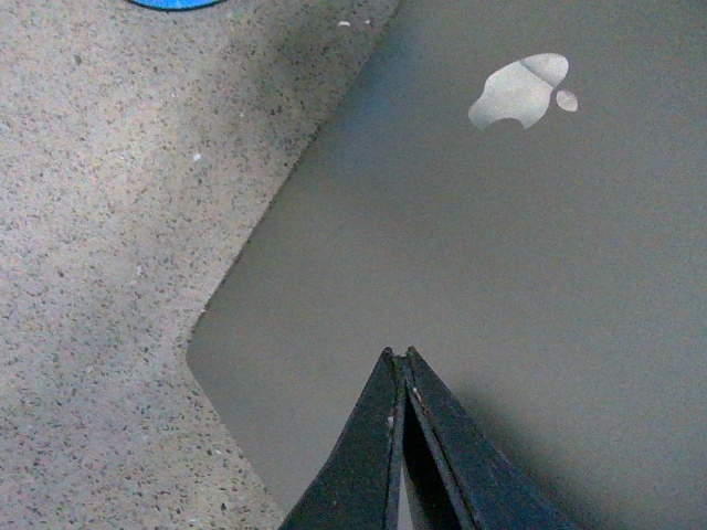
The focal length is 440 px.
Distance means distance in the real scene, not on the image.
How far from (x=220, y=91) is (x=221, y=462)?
18.5 centimetres

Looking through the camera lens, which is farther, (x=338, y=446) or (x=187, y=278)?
(x=187, y=278)

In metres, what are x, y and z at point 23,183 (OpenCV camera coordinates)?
(-0.179, -0.048, 0.238)

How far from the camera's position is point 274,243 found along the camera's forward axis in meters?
0.208

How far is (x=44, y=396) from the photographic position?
21.2 centimetres

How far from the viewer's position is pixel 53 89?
0.812 ft

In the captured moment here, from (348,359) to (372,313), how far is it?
0.073 feet

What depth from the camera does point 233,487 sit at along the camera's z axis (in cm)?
19.1

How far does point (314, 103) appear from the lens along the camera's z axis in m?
0.223

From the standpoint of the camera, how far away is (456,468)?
0.214 feet

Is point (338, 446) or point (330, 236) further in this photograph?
point (330, 236)

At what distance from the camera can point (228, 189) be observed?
0.221 meters

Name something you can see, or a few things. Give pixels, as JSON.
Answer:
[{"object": "pale apple logo", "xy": [520, 93]}]

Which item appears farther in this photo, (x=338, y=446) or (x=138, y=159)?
(x=138, y=159)

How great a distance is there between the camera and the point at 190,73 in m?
0.238

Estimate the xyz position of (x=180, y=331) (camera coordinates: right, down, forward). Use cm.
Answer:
(-8.2, 2.9, 20.8)

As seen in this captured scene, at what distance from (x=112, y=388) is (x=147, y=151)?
0.398 feet
